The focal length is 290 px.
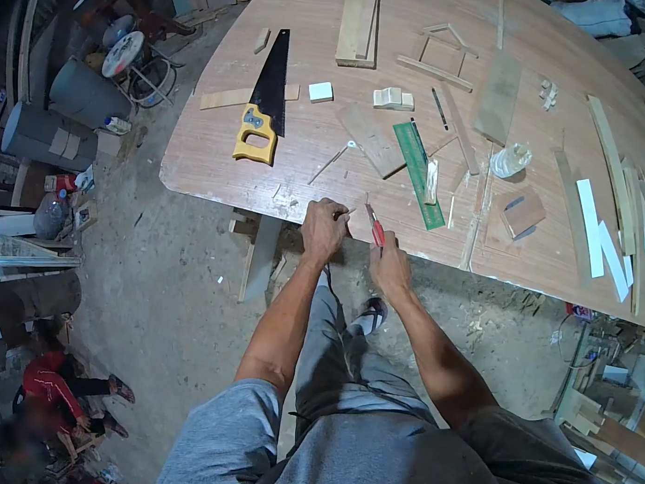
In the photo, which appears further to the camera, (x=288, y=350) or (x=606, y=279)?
(x=606, y=279)

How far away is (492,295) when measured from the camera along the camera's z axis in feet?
4.28

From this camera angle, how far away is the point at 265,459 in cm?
23.3

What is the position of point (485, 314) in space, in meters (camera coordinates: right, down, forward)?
(0.855, 0.381, 1.308)

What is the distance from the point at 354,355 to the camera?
1.07 metres

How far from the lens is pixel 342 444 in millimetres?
292

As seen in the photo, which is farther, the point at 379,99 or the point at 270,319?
the point at 379,99

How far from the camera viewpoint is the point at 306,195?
614mm

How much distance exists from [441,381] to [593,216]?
671mm

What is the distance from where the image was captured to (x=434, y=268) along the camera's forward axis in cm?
129.8

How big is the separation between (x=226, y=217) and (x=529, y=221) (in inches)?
51.11

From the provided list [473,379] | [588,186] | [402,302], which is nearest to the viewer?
[473,379]

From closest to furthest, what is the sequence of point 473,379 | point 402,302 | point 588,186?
point 473,379 < point 402,302 < point 588,186

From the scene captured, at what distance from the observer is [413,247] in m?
0.59

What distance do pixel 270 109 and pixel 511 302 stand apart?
1476mm

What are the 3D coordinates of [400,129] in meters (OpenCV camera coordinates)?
(0.169, -0.259, 0.601)

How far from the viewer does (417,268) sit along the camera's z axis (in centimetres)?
129.8

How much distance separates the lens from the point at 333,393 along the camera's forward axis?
57.8cm

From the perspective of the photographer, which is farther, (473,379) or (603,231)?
(603,231)

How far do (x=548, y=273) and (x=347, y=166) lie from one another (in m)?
0.59

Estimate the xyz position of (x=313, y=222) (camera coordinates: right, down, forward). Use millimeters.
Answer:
(-17, -36, 532)

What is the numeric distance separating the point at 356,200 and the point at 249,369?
403mm

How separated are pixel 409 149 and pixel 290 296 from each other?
1.343ft
